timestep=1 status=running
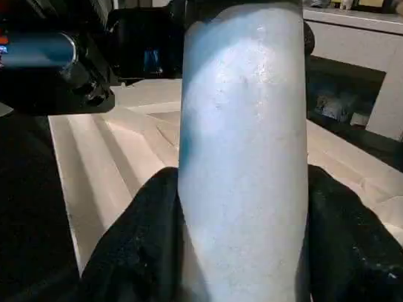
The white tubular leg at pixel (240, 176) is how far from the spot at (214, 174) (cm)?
0.7 centimetres.
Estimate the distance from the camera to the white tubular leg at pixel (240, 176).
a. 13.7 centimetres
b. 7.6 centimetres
b. 7.6 centimetres
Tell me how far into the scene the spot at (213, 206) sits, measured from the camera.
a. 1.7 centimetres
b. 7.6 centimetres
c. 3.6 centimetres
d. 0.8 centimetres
b. 7.6 centimetres
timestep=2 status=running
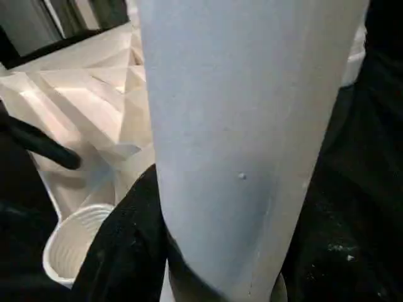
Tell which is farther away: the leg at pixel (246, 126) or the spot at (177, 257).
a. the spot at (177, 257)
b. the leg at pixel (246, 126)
a. the spot at (177, 257)
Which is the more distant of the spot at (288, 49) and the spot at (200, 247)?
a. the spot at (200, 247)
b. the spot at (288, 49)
a. the spot at (200, 247)
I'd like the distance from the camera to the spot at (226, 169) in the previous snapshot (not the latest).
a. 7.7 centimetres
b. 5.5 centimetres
a. 7.7 centimetres
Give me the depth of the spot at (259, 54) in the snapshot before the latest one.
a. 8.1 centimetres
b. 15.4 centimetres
a. 8.1 centimetres
